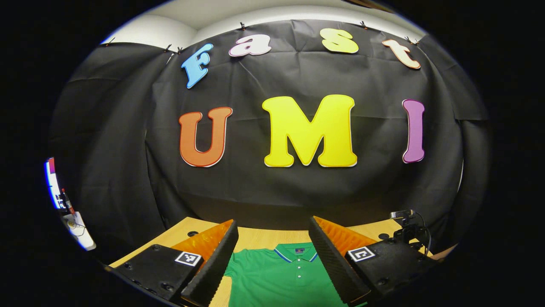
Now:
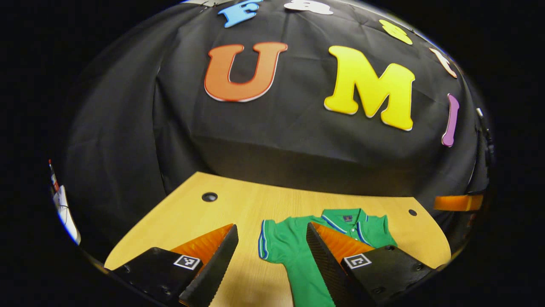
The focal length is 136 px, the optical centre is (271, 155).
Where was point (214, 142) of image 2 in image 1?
[194, 196]
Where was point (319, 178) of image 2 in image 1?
[278, 221]
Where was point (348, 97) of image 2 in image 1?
[283, 151]
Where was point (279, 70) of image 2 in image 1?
[228, 137]
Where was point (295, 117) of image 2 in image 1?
[243, 176]
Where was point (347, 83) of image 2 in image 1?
[281, 138]
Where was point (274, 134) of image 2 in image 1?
[231, 190]
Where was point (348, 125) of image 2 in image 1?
[288, 176]
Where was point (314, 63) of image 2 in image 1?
[253, 123]
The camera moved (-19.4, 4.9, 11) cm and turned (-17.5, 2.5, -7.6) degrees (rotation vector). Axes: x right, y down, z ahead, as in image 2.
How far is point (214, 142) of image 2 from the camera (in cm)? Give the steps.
In image 1: (194, 196)
Lens distortion: too large to triangulate
Depth ≈ 43.3 cm
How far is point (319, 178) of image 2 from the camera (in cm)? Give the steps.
In image 1: (278, 221)
Lens distortion: too large to triangulate
Depth ≈ 45.8 cm
